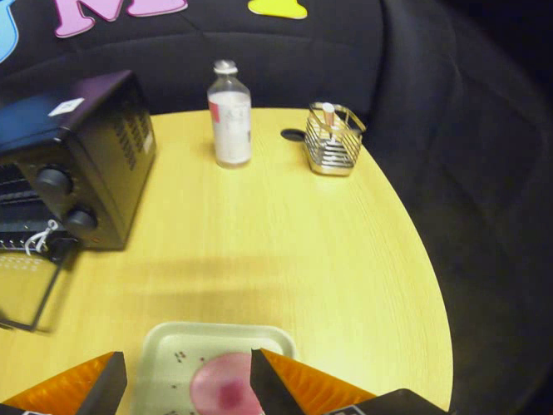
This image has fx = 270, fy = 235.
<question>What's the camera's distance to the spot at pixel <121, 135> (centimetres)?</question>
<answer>About 27.8cm</answer>
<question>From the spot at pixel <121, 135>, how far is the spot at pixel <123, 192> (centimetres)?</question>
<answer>About 8.1cm</answer>
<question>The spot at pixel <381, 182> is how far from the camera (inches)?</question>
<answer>About 17.2in</answer>
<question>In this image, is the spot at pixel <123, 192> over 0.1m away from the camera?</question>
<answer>Yep</answer>
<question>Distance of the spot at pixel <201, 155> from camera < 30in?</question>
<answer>Yep</answer>
